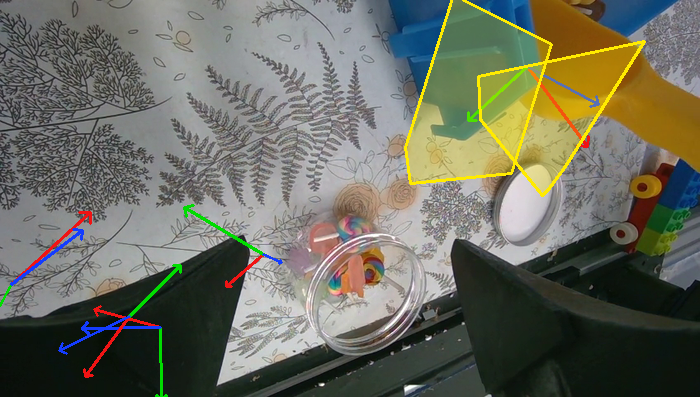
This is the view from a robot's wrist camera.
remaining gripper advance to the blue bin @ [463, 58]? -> Roughly 11 centimeters
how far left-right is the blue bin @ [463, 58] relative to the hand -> Right: 6 centimeters
